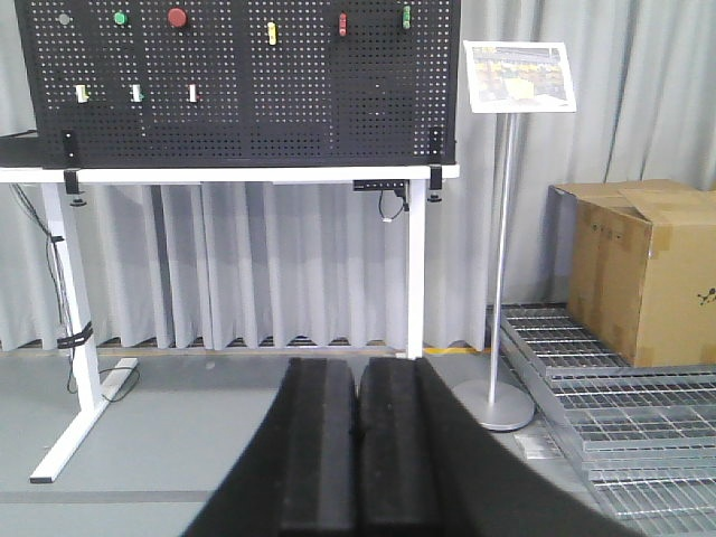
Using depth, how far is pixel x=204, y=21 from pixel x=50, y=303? 1.45 m
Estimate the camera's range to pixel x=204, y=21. 1.25 m
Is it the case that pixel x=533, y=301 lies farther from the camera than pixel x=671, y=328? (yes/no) Yes
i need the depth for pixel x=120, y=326 2.20 m
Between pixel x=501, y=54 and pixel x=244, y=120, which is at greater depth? Pixel x=501, y=54
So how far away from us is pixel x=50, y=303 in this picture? 2.18 m
